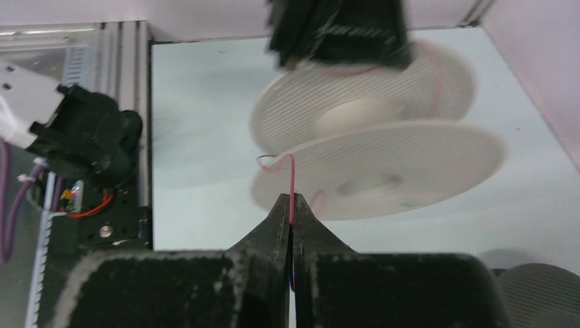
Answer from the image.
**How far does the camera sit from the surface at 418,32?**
Depth: 63.0 centimetres.

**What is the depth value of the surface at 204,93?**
The depth is 49.5 centimetres.

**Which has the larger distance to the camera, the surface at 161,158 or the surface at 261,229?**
The surface at 161,158 is farther.

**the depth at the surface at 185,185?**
42.3 centimetres from the camera.

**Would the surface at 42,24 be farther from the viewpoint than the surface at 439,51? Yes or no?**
Yes.

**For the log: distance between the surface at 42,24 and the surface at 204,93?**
That's roughly 32.5 centimetres.

